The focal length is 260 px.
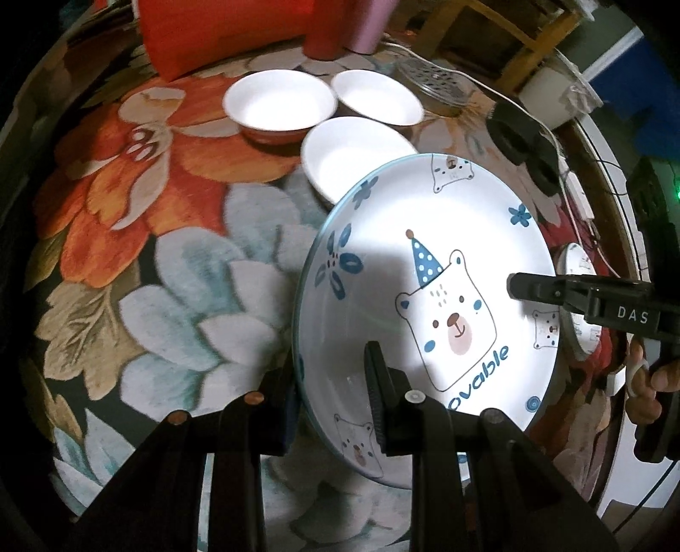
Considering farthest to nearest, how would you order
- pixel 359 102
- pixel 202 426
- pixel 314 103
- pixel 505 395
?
pixel 359 102 > pixel 314 103 > pixel 505 395 > pixel 202 426

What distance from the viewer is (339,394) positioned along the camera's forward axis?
0.392ft

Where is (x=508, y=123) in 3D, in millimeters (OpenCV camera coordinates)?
(312, -294, 341)

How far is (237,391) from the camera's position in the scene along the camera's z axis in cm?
18.1

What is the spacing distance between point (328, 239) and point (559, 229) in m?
0.511

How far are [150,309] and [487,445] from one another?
0.768 ft

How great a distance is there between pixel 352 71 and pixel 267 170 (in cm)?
16.7

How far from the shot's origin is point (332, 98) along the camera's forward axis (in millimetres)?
217

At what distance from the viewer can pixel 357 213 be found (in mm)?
119

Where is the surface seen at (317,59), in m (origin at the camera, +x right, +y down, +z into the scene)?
(-0.035, -0.352, 0.300)

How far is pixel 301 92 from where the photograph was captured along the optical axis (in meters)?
0.227

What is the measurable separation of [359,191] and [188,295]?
162 millimetres

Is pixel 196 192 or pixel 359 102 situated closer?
pixel 196 192

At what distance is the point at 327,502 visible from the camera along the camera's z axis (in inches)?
6.79

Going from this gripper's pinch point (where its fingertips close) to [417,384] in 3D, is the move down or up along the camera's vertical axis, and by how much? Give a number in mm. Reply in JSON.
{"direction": "down", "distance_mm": 24}

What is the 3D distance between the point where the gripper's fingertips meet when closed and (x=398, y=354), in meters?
0.033

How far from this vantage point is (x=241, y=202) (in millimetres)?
218

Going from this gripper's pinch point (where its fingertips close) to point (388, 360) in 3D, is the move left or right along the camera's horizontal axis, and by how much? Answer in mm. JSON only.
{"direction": "right", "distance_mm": 26}

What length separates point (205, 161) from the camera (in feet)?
0.713

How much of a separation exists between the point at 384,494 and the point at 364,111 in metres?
0.420

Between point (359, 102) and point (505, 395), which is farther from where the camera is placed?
point (359, 102)

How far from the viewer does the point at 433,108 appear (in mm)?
321

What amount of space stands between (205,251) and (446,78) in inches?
18.20

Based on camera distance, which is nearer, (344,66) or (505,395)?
(505,395)

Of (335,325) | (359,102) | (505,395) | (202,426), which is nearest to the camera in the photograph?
(202,426)

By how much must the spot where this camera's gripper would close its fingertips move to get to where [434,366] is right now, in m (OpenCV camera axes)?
(0.056, 0.014, 0.010)

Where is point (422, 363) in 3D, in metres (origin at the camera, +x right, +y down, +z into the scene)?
(0.048, 0.046, 0.139)
